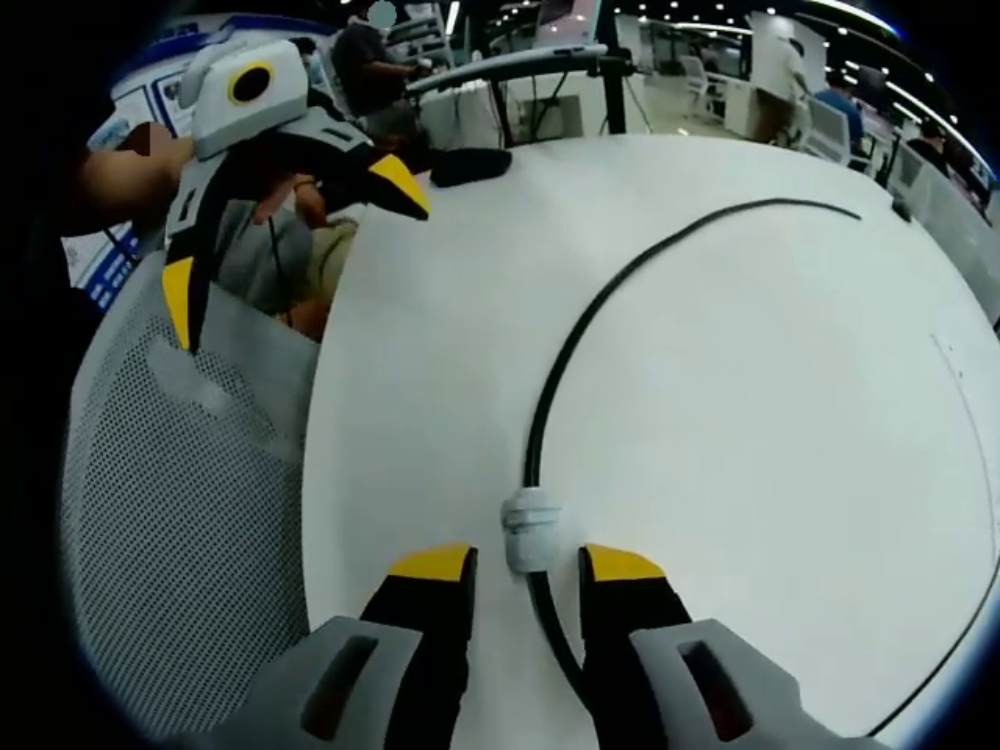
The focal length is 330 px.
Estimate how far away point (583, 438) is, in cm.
14.8
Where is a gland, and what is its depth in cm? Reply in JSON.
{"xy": [530, 532], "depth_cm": 12.3}
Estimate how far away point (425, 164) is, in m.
1.10
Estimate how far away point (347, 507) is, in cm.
14.8
